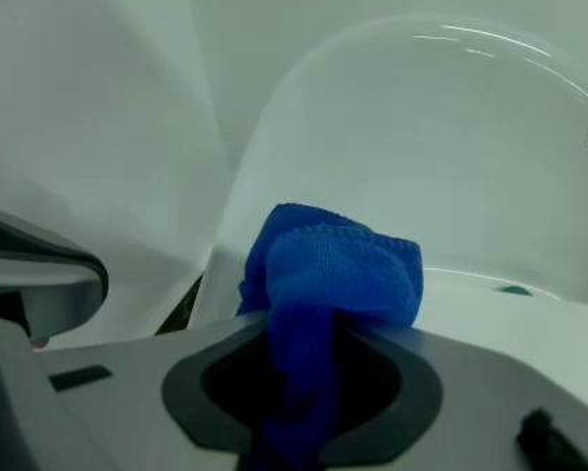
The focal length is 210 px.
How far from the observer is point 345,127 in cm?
13.2

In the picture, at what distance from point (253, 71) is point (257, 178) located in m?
0.32

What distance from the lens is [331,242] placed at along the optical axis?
9.7 cm

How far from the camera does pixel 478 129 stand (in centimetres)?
10.2

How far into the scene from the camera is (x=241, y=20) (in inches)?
10.87

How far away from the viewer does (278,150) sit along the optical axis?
0.15m

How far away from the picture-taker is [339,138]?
5.35 inches

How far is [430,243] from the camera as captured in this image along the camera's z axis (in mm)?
146

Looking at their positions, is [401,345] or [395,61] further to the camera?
[395,61]

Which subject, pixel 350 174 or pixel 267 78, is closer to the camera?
pixel 350 174

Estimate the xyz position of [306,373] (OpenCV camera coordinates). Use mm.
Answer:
(5, 65, 91)

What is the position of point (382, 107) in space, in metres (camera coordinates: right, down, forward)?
(0.061, -0.086, 0.119)

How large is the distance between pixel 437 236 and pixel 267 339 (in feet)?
0.46

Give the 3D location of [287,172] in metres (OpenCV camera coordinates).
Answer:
(-0.005, -0.047, 0.152)

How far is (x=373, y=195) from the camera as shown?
5.81 inches

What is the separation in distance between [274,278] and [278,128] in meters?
0.11

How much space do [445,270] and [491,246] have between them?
0.149ft

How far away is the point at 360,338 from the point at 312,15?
0.43m

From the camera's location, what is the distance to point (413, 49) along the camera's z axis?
0.308 feet

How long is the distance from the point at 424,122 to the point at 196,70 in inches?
18.66

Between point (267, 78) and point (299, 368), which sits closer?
point (299, 368)

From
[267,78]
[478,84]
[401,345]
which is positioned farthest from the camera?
[267,78]

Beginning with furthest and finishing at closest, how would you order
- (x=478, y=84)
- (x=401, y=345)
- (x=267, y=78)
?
(x=267, y=78) > (x=478, y=84) > (x=401, y=345)
